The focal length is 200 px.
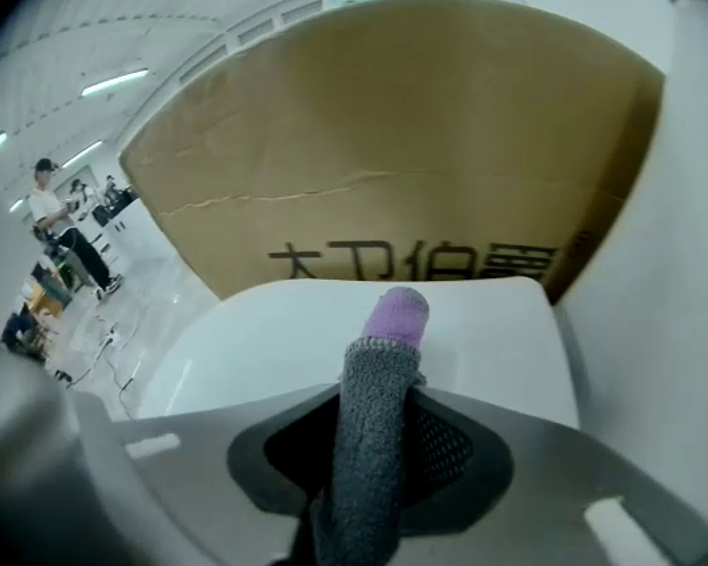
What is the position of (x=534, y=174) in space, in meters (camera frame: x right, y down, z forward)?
(0.140, -0.088, 0.109)

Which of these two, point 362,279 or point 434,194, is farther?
point 362,279

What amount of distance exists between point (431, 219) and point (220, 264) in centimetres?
31.3

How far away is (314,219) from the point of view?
19.8 centimetres

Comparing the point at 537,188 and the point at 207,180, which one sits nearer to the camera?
the point at 537,188

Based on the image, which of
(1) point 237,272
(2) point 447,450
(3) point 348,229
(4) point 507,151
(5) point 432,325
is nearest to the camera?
(2) point 447,450

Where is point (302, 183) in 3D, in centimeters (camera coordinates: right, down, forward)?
(-4.7, -9.0, 17.0)

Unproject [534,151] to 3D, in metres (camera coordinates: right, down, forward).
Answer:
(0.131, -0.100, 0.097)

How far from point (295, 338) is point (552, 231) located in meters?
0.28

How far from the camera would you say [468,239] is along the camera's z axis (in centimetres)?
17.2

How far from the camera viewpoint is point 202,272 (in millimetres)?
332

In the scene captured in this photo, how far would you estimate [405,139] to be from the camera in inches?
4.89

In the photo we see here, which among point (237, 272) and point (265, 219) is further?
point (237, 272)

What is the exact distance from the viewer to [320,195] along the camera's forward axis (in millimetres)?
176

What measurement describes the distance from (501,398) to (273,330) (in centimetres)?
21.8

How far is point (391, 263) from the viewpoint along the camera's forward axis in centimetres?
21.8

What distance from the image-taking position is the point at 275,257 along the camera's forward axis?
254 mm

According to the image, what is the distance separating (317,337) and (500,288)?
18.2cm

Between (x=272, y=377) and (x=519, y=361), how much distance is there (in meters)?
0.21

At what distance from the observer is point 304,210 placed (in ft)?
0.63

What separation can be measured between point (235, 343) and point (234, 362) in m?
0.02

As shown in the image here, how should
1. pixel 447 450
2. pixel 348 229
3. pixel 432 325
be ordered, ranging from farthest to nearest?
1. pixel 348 229
2. pixel 432 325
3. pixel 447 450

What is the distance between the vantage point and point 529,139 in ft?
0.30
